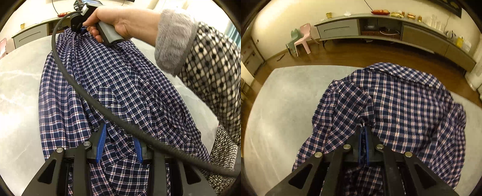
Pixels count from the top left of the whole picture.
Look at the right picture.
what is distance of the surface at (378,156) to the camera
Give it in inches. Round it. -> 3
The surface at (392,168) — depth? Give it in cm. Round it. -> 5
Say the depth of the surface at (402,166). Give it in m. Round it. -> 0.06
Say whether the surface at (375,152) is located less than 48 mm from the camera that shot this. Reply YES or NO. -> NO
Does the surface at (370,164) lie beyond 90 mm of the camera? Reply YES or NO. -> NO
